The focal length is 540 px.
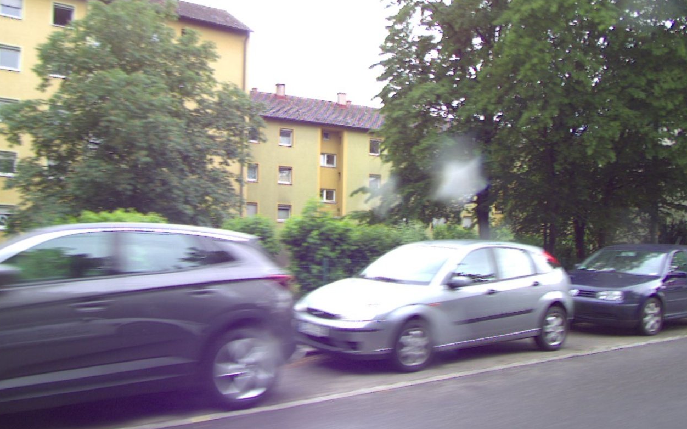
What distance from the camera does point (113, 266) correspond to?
409 cm

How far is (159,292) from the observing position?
4.24 m

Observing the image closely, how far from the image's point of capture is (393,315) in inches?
241

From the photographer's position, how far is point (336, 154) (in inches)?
1709

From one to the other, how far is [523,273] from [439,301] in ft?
5.57

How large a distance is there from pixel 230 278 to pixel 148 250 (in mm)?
1448

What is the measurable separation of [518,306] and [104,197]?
14.9m

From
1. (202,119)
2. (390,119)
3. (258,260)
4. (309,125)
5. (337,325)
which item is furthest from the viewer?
(309,125)

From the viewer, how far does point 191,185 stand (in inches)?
725

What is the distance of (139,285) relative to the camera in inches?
161

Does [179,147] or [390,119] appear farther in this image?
[390,119]

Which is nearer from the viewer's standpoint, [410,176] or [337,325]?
[337,325]

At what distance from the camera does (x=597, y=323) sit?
10045mm

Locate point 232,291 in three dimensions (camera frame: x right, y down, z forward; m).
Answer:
(-0.97, 0.64, 4.59)

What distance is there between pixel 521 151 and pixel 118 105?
55.7 ft

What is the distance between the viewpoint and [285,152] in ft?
133

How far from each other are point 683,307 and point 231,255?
8863 mm

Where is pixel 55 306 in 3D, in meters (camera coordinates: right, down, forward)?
(-2.10, 0.64, 3.70)

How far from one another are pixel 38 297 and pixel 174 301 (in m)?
1.03

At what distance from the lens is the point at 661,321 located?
10.6 meters

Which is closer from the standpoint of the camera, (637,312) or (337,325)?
(337,325)

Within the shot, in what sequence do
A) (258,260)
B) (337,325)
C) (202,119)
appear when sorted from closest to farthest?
(258,260)
(337,325)
(202,119)

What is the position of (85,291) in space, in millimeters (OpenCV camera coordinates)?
(-1940, 556, 3846)
